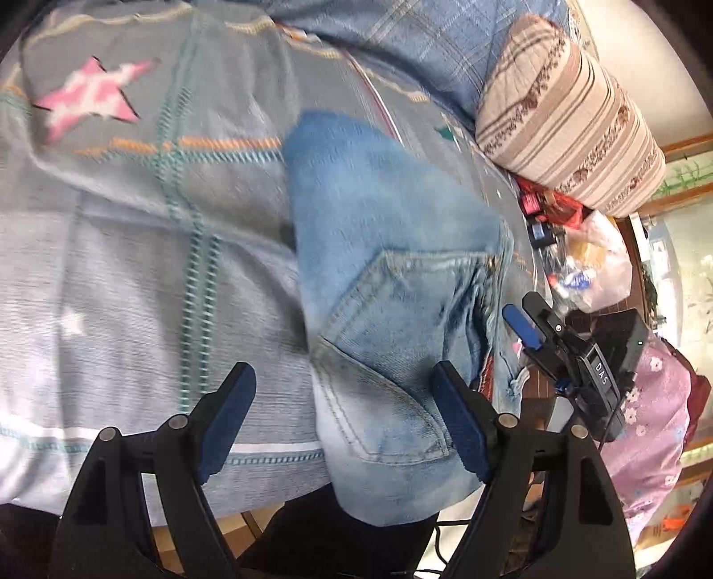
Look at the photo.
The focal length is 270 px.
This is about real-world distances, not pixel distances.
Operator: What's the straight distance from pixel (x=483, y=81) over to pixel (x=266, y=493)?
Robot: 59.7 cm
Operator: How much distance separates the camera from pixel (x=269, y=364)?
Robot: 13.7 cm
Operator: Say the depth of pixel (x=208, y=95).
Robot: 12.8 cm
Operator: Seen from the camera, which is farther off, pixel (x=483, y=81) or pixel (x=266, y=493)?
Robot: pixel (x=483, y=81)
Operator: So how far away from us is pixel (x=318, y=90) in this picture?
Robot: 18.7 cm
